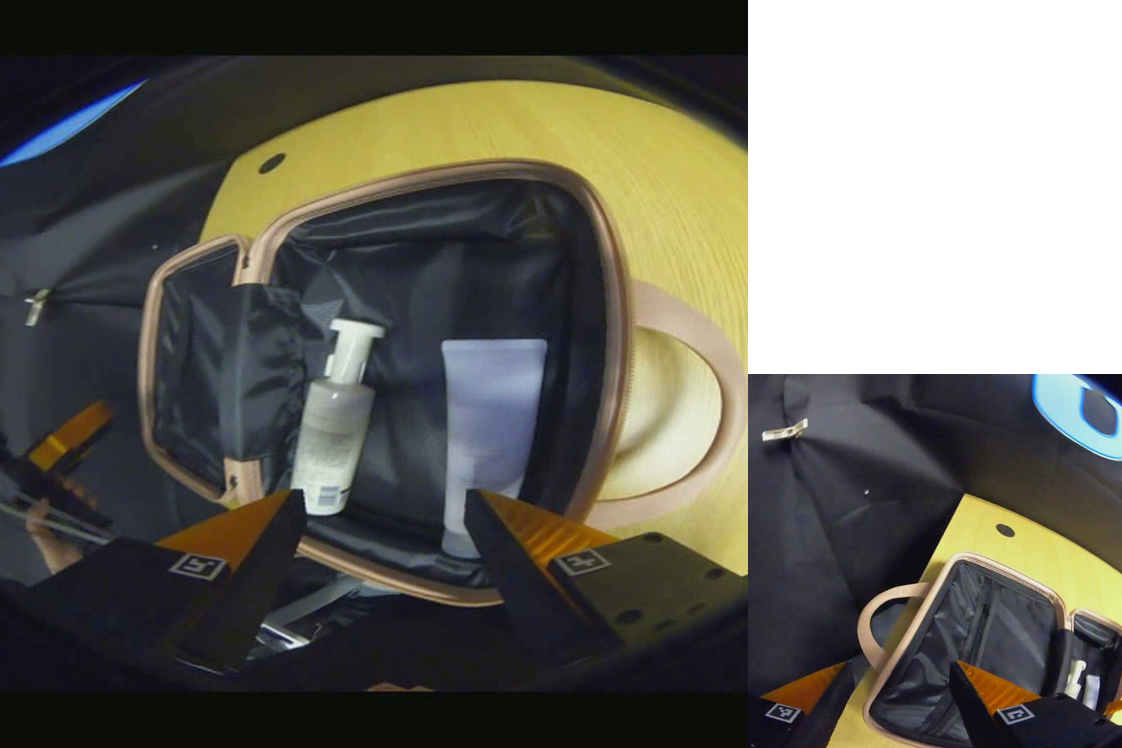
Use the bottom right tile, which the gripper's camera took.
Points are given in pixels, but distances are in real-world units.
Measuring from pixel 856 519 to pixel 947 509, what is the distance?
29.1cm

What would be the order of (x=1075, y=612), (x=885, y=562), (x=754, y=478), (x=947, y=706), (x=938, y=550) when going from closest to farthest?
(x=947, y=706), (x=754, y=478), (x=1075, y=612), (x=938, y=550), (x=885, y=562)

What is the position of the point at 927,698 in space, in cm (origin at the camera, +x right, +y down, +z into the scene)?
(-0.3, 16.9, 17.8)

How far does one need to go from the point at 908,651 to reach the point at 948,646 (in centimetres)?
5.3

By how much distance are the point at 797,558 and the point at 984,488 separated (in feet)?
1.689

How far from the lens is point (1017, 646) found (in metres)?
0.254

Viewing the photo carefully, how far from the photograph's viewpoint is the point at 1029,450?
37.1 centimetres

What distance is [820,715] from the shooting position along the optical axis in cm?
5.5

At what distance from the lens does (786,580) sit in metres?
0.358

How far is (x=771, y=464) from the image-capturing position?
245 mm

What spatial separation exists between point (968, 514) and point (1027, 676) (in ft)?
1.453

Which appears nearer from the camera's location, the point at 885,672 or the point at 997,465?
the point at 885,672

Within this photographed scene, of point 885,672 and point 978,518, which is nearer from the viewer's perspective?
point 885,672

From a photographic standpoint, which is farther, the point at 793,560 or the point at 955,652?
the point at 793,560

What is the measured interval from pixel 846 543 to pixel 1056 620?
548 millimetres

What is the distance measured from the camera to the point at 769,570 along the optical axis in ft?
1.051

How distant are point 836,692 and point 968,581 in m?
0.261

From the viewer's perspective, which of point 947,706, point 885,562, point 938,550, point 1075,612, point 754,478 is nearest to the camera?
point 947,706

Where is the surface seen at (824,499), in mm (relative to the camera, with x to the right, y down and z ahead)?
(-250, -167, 410)

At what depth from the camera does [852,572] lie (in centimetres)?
61.1

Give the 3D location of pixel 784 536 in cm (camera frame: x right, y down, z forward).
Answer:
(-30.2, -6.3, 33.5)

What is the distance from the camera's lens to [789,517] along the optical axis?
0.334 m

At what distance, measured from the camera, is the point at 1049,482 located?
426mm
